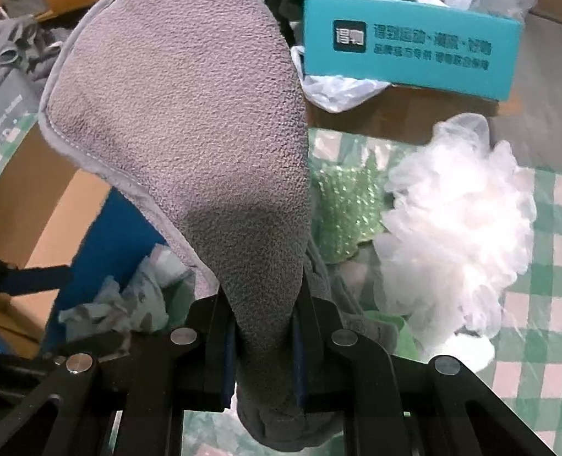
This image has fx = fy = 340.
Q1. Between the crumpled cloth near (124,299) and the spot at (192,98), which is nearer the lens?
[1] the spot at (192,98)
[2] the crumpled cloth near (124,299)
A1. 1

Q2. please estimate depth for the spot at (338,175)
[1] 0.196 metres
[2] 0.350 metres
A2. 2

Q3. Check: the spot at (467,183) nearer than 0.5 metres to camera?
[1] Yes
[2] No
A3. 1

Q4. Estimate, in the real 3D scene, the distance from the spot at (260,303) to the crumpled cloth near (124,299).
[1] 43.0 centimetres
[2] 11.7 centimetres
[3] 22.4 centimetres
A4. 3

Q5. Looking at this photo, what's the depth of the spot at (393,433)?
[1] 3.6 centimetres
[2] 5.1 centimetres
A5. 2

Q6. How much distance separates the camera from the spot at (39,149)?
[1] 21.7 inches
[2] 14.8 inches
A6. 2

